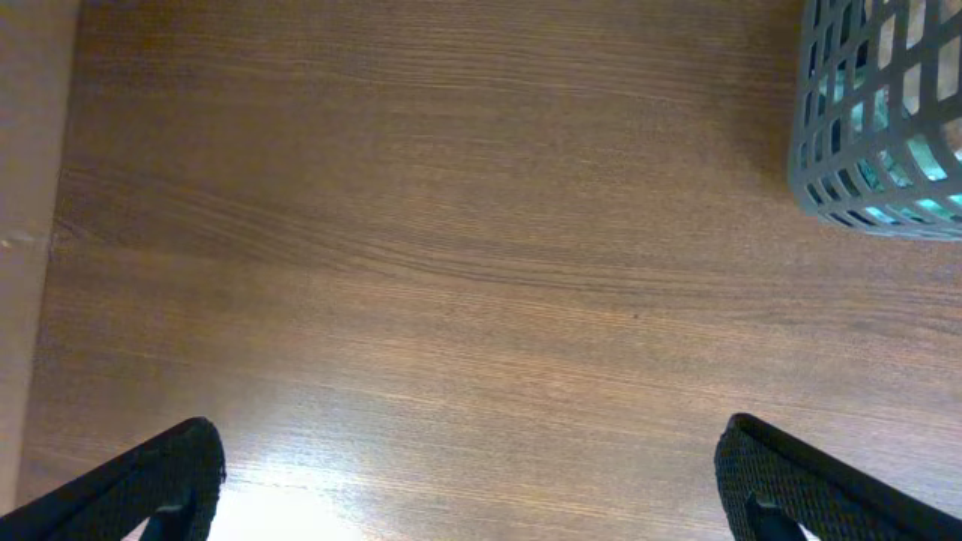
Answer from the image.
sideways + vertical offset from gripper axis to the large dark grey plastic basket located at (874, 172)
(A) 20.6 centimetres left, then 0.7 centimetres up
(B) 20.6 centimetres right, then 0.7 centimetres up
B

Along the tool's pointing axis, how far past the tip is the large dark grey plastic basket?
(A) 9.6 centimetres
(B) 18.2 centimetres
B

